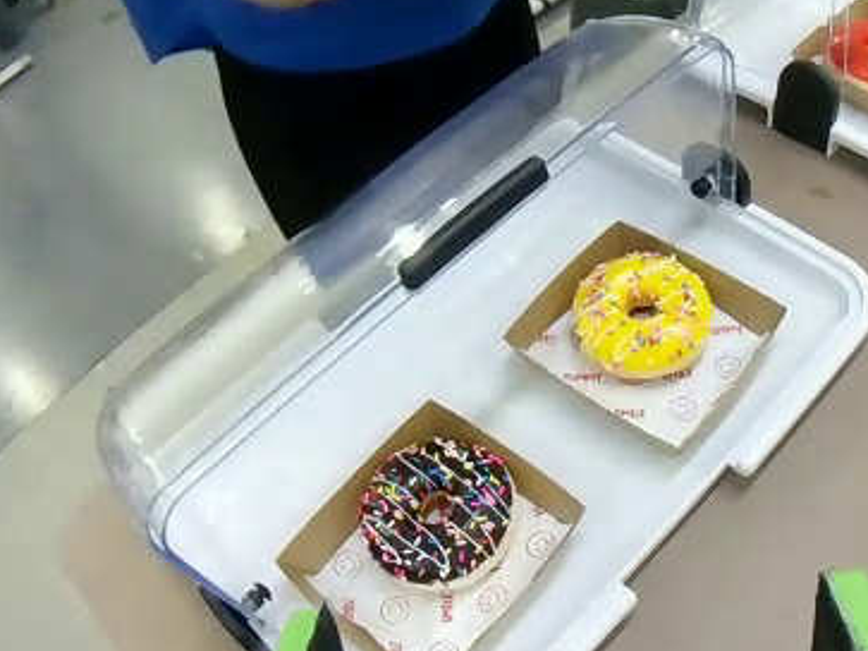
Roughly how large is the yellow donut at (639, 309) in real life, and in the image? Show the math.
Real span ≈ 9.0 cm
Edges: (575, 317), (711, 317)
Span in the image = 711 - 575 = 136 px
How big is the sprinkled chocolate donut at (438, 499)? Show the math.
Real span ≈ 8.8 cm
Edges: (419, 584), (451, 441)
Span in the image = √((451 - 419)² + (584 - 441)²) = 147 px
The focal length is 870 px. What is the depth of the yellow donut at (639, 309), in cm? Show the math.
Distance from the camera = focal length × real span / span in the image = 870 × 9.0 / 136 = 57.6 cm
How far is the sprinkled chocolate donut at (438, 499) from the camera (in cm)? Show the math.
Distance from the camera = focal length × real span / span in the image = 870 × 8.8 / 147 = 52.1 cm
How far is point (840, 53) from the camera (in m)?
0.689
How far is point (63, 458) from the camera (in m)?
0.634
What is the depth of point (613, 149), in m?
0.672
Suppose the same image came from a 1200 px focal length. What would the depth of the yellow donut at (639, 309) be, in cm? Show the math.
Distance from the camera = focal length × real span / span in the image = 1200 × 9.0 / 136 = 79.4 cm
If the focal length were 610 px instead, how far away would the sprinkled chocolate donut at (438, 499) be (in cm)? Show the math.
Distance from the camera = focal length × real span / span in the image = 610 × 8.8 / 147 = 36.5 cm
